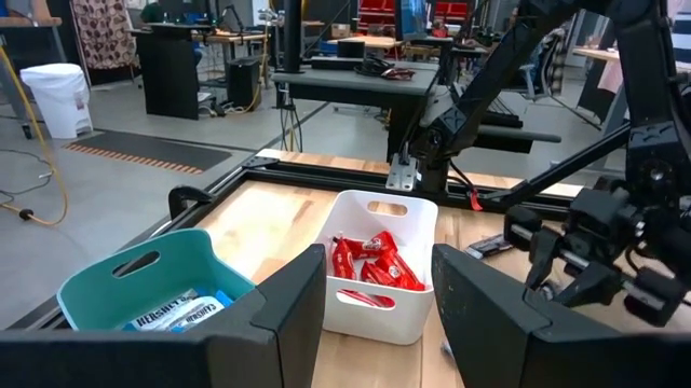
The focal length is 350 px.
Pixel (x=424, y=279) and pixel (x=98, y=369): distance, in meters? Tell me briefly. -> 0.420 m or so.
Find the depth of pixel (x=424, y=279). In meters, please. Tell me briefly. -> It's roughly 0.430 m from the lens.
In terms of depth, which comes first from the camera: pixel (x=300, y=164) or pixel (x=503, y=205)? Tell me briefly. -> Pixel (x=503, y=205) is closest.
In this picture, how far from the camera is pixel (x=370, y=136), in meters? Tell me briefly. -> I'd say 3.643 m.
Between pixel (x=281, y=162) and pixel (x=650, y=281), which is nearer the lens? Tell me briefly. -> It looks like pixel (x=650, y=281) is nearer.
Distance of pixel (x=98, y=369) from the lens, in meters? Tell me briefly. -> Looks like 0.036 m.
